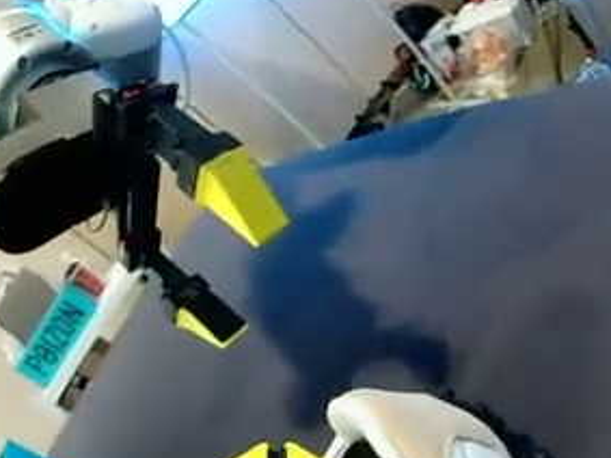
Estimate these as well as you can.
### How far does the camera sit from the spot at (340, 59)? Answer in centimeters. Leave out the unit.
256.0

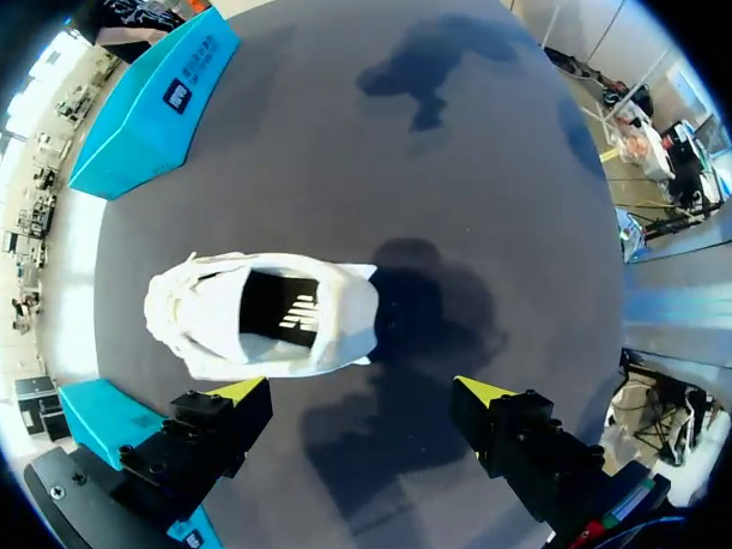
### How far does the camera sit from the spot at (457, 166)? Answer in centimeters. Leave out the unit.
24.8

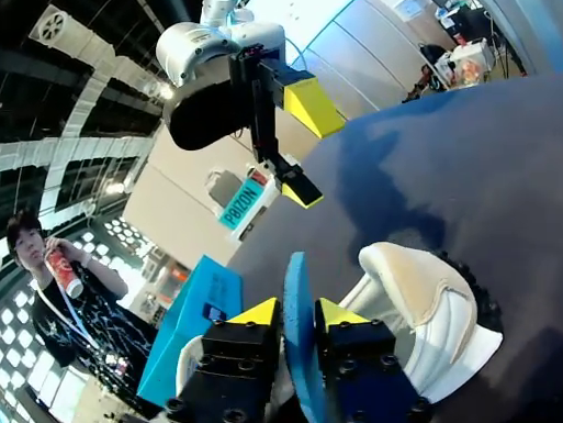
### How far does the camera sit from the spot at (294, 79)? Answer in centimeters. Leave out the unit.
13.4

